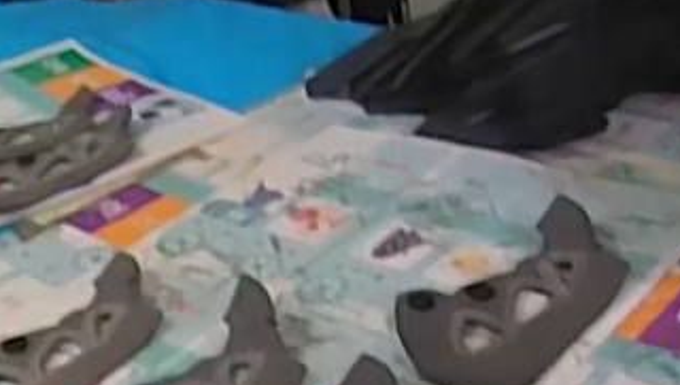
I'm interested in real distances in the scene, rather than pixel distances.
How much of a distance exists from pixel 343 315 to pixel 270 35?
717 mm

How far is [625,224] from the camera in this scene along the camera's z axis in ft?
3.118

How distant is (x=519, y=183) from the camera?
101.3 centimetres

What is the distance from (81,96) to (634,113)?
1.945 feet

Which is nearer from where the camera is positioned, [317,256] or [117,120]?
[317,256]

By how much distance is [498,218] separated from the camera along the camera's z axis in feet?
3.159

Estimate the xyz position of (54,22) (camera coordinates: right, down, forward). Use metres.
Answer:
(-0.412, -0.245, 1.692)

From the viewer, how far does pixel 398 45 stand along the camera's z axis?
1.279 metres

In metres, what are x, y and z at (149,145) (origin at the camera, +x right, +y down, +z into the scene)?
(-0.188, -0.046, 1.164)

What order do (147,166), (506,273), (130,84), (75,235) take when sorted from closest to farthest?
(506,273)
(75,235)
(147,166)
(130,84)

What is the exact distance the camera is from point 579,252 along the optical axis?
88.1 centimetres

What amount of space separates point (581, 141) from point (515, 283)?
0.960 feet

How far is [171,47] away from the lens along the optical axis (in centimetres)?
147.9

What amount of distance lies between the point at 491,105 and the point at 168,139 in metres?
0.319

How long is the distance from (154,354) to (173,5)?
0.934 meters

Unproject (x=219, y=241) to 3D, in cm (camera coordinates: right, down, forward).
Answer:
(-9.9, 4.0, 98.2)

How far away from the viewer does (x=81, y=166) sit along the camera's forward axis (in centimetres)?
112.5

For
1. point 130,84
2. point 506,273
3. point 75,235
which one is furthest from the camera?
point 130,84

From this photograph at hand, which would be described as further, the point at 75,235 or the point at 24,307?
the point at 75,235

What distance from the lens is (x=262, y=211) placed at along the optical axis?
102.1 cm

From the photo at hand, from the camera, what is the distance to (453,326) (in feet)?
2.664

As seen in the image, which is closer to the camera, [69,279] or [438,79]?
[69,279]

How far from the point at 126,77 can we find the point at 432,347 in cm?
70.7
